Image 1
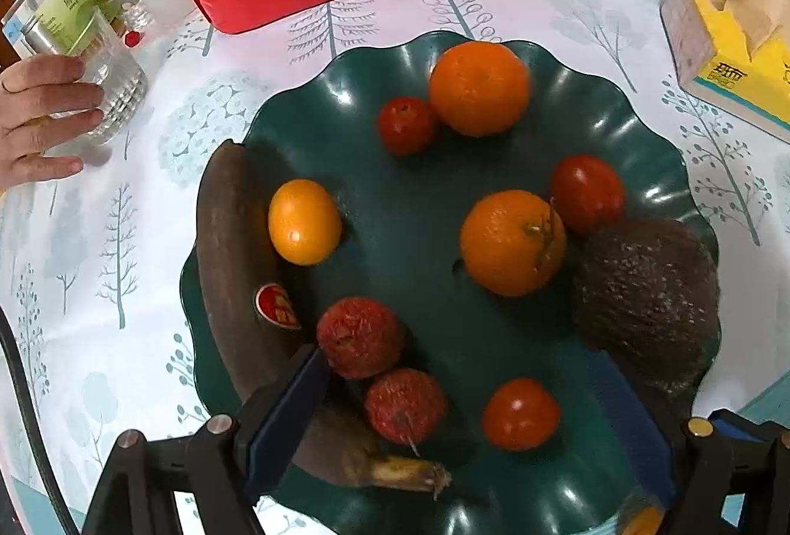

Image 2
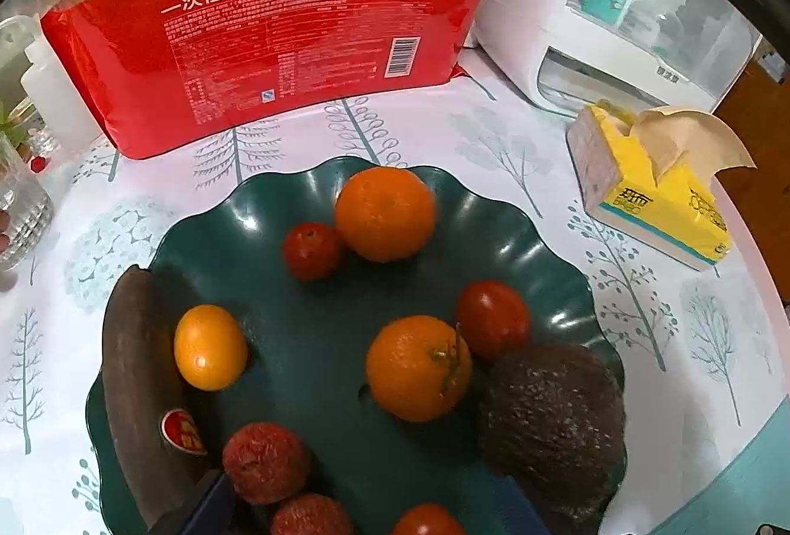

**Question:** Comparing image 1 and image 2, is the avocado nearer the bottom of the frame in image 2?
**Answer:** Yes

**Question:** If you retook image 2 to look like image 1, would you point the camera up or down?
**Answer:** Down

